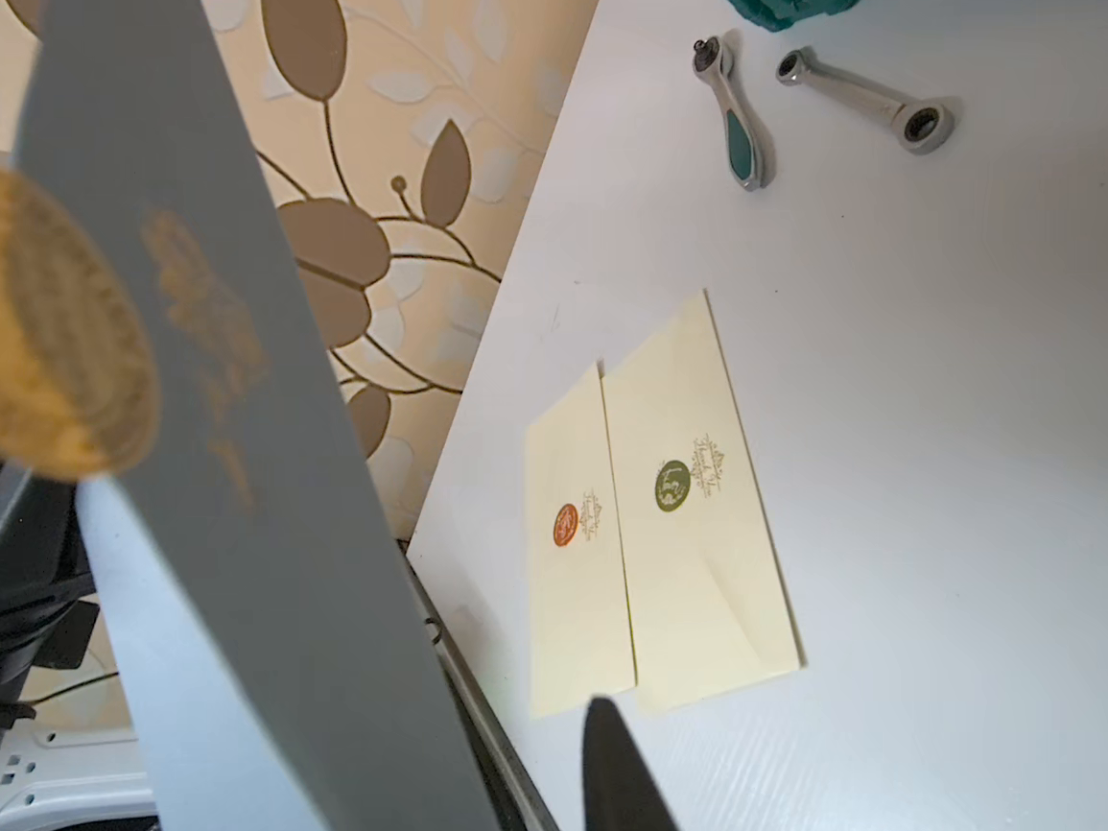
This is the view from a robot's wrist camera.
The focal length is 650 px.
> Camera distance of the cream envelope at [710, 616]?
33.8 centimetres
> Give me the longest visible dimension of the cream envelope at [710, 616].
21.0 centimetres
